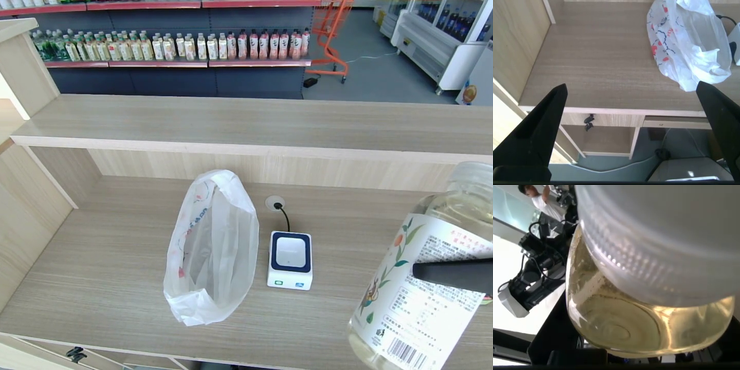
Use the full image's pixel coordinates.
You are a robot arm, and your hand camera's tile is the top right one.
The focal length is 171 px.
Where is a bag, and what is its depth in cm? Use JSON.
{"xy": [687, 43], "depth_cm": 35.1}
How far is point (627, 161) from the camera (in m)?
0.988
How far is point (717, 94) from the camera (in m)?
0.104
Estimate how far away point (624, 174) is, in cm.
95.4
